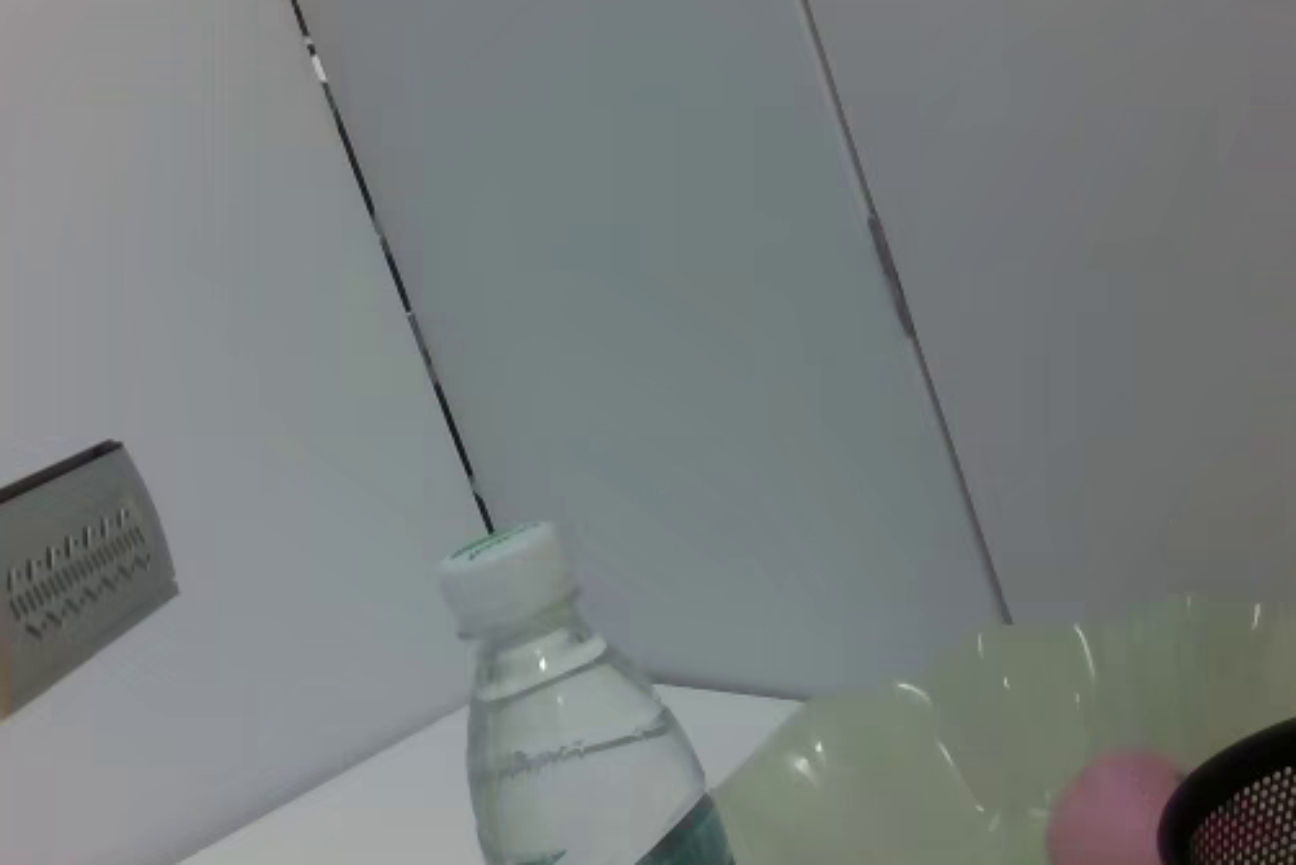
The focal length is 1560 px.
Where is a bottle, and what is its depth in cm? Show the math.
Location: (602, 812)
Endpoints: (479, 833), (694, 754)
Size in pixels = √((694 − 479)² + (833 − 754)²) = 229 px
Real size ≈ 5.8 cm
Depth = focal length × real size ÷ size in pixels = 1560 × 5.8 ÷ 229 = 39.5 cm
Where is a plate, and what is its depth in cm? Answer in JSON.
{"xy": [925, 786], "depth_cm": 52.7}
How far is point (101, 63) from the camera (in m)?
0.841
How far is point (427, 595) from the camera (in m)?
0.922
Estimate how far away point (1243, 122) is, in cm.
45.2
